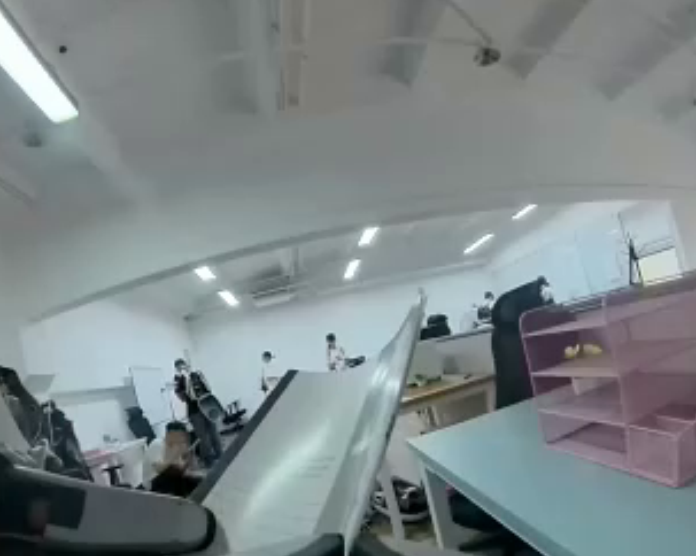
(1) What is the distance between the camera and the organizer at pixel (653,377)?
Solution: 42.9 cm
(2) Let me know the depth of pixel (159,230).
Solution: 290.6 cm
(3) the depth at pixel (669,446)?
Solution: 32.3 cm
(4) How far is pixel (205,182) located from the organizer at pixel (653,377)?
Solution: 326.1 cm
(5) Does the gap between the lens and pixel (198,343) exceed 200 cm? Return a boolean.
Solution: true
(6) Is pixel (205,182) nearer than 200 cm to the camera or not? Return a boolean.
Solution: false
